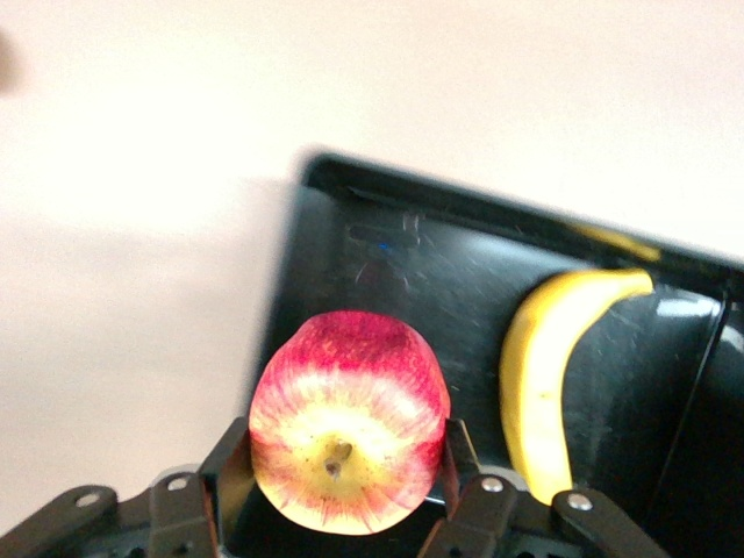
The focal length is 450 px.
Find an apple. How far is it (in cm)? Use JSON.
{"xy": [349, 419], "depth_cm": 13.6}
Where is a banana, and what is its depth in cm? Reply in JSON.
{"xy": [546, 372], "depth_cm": 30.3}
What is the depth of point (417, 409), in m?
0.139
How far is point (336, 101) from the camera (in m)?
0.325
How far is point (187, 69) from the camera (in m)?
0.325
